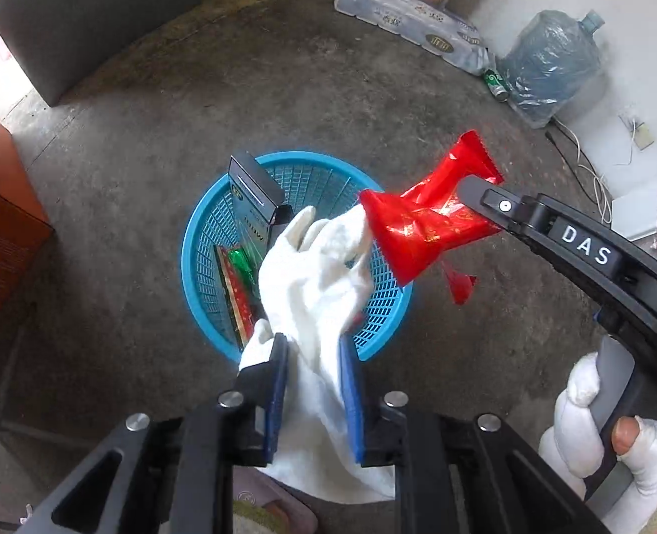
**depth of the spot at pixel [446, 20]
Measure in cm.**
68.3 cm from the camera.

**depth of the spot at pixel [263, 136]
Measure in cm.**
57.3 cm from the camera.

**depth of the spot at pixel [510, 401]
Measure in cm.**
57.8 cm from the camera.

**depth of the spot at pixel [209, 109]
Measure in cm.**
56.2 cm from the camera.

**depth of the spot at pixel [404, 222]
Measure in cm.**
16.5 cm from the camera.

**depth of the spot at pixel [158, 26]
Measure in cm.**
58.3 cm from the camera.

